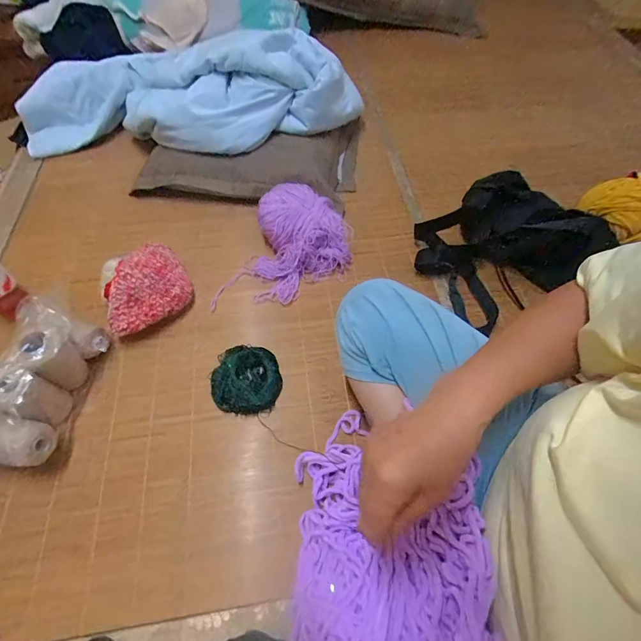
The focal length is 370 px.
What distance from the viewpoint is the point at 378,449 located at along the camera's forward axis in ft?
0.964

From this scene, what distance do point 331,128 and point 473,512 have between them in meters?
0.793

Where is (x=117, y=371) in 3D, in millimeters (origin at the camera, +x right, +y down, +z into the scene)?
(-332, 84, 604)

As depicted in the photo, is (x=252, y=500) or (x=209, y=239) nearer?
(x=252, y=500)

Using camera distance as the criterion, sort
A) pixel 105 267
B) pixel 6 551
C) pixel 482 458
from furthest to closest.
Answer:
pixel 105 267 > pixel 6 551 > pixel 482 458

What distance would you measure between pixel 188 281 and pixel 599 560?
2.123 feet

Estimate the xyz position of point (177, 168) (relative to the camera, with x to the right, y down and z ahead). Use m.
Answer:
(-0.303, -0.320, 0.778)

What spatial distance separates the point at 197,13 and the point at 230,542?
131.3 cm

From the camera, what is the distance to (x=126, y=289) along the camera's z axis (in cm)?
60.7

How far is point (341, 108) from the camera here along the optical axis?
0.830 m

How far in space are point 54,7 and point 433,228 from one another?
4.639 ft

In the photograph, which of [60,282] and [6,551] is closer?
[6,551]

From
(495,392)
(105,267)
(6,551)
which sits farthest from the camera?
(105,267)

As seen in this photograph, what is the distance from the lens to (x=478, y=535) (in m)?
0.365

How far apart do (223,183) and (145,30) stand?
28.17 inches

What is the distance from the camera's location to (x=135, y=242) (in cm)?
74.4

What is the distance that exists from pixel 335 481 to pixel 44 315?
0.474 metres

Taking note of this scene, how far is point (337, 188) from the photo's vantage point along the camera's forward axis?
0.848m

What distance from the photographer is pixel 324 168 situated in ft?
2.809

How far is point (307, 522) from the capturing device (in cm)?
49.4

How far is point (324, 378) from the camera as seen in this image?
601mm

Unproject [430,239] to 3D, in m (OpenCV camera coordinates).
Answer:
(0.215, -0.157, 0.718)
